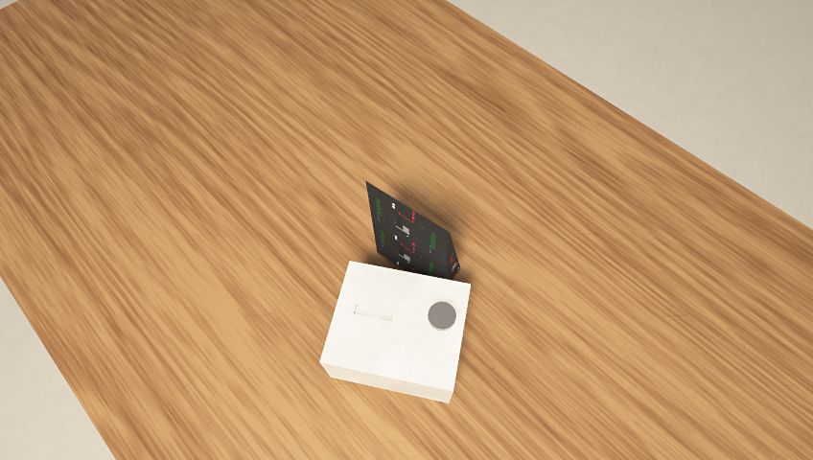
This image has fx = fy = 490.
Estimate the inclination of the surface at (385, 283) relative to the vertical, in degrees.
90°
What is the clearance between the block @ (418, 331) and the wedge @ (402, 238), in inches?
0.3 in
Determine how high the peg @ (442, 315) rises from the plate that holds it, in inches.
0.3 in
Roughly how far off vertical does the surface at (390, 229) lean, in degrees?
0°
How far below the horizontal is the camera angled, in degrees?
62°
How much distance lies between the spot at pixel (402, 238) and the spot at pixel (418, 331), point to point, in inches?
3.7 in
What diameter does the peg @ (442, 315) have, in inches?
1.1 in
